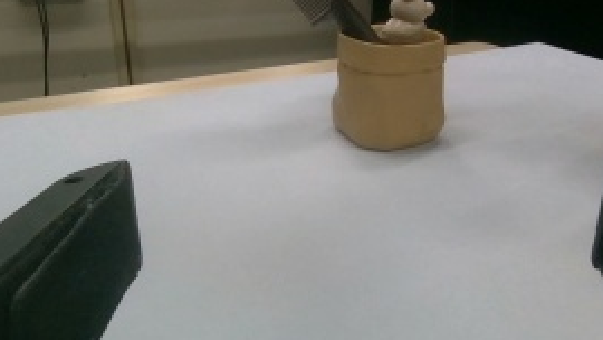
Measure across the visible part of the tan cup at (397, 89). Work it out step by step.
Real span ≈ 7.5 cm
Endpoints: (338, 89), (443, 89)
Apparent span = 443 - 338 = 105 px
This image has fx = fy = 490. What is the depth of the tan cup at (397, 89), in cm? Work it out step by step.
Distance = focal length · real span / apparent span = 490 · 7.5 / 105 = 35.0 cm
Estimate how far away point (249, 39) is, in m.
1.66
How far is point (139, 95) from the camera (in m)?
0.48
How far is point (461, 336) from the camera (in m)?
0.20
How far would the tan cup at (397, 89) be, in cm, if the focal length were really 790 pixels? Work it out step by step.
Distance = focal length · real span / apparent span = 790 · 7.5 / 105 = 56.4 cm
